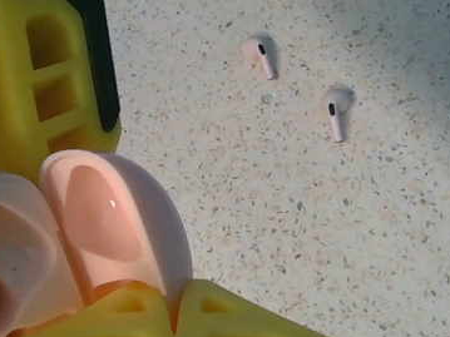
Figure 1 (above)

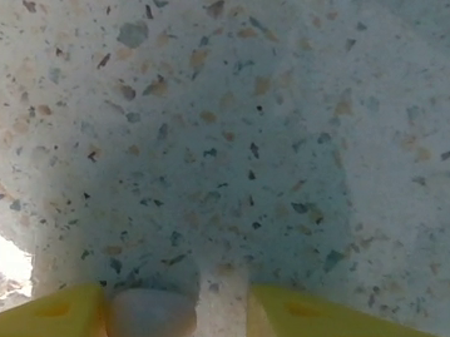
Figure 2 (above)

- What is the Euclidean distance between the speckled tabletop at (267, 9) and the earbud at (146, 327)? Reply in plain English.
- Around 5.8 cm.
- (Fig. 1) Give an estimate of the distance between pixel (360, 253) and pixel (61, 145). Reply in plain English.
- 23.0 cm
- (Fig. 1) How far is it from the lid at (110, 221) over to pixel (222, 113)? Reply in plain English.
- Looks like 25.1 cm.
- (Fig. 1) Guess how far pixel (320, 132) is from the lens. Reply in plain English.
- Depth: 31.1 cm.
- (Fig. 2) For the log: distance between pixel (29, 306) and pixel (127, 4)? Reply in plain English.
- The distance is about 5.2 cm.
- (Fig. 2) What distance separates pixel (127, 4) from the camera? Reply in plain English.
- Its depth is about 7.8 cm.
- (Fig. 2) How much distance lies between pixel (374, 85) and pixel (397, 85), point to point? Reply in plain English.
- Roughly 0.4 cm.
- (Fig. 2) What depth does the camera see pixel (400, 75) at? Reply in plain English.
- It's about 8.5 cm away.
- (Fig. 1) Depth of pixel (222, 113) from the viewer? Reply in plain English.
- 32.9 cm or so.
